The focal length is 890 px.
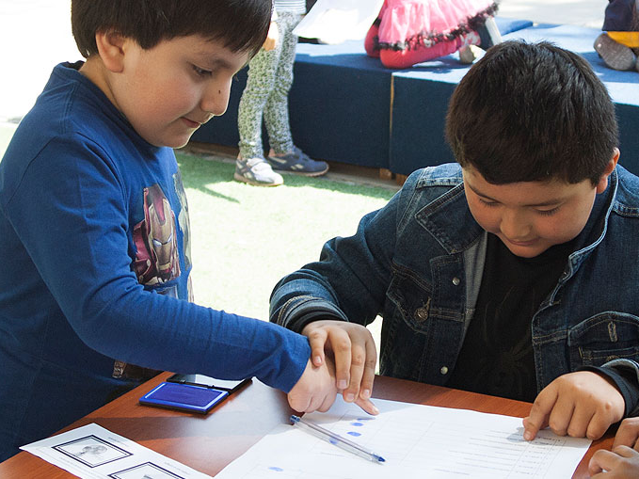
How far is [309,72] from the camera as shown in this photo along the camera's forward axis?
440cm

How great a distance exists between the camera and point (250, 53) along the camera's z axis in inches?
48.7

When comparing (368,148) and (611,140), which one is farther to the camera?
(368,148)

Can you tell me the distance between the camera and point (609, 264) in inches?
48.6

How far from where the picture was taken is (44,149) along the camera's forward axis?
1097mm

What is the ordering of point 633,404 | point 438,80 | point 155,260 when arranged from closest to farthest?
point 633,404 → point 155,260 → point 438,80

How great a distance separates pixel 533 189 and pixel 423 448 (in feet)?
1.23

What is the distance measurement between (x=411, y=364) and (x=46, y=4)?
6.57 meters

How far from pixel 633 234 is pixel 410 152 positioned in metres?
2.91

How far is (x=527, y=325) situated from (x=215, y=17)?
62 centimetres

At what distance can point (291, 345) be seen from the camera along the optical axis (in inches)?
42.7

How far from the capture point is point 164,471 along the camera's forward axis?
958mm

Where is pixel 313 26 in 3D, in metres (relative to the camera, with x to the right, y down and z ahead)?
(-0.03, -1.08, 4.52)

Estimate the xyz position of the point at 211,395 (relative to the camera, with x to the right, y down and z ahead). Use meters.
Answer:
(-0.13, 0.19, 1.12)

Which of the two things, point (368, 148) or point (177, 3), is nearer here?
point (177, 3)

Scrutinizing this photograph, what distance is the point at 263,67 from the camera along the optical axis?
416cm

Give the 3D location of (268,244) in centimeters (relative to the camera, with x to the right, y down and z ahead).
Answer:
(-19, 2, 345)

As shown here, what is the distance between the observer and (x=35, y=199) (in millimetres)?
1068

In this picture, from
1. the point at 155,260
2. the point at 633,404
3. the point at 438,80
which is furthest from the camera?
the point at 438,80

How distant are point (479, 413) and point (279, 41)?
10.8 feet

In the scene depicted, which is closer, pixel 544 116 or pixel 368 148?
pixel 544 116

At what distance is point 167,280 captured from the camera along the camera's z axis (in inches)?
49.7

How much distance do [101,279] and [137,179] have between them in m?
0.22
